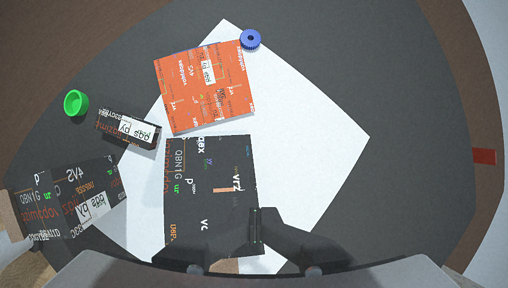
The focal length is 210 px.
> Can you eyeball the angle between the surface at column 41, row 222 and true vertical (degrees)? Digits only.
90
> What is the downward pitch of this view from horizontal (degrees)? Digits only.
80
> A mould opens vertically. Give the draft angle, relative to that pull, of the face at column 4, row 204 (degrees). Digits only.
57
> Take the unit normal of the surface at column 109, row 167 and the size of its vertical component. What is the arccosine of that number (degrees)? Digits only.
90
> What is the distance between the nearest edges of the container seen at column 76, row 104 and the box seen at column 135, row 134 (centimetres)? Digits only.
4.1
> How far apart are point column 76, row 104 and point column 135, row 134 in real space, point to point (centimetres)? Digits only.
13.9
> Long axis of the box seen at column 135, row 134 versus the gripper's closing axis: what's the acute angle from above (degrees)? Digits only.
19
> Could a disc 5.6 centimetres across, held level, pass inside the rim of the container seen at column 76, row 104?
no
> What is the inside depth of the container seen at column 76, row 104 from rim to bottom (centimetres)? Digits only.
1.8
